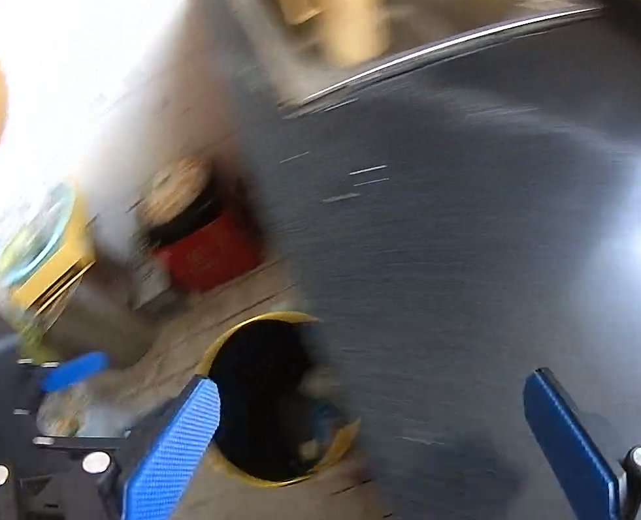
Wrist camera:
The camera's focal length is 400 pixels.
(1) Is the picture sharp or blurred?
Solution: Blurred, as if by motion.
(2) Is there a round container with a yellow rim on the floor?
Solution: Yes, there is one beside the dark surface.
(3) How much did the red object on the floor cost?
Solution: Can't tell from the photo.
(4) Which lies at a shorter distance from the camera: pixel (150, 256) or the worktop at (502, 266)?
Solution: the worktop at (502, 266)
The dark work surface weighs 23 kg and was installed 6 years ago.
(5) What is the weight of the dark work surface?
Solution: The dark work surface weighs 23 kg.
